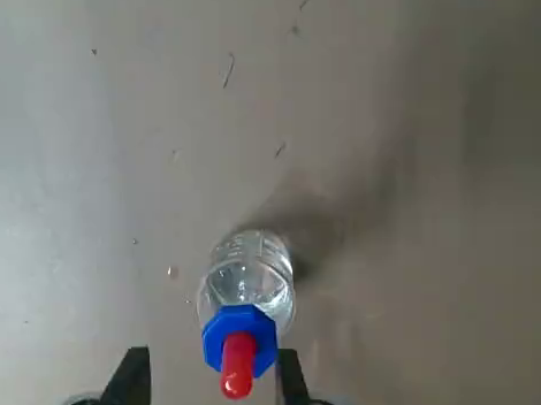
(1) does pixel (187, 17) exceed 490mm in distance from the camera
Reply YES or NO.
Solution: NO
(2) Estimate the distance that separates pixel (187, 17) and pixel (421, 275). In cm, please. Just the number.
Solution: 22.8
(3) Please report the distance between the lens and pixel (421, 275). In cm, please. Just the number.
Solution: 31.0
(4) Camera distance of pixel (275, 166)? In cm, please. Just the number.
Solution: 29.2
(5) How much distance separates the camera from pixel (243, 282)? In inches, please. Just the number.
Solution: 9.3
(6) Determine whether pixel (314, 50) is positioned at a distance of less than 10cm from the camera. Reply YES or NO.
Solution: NO
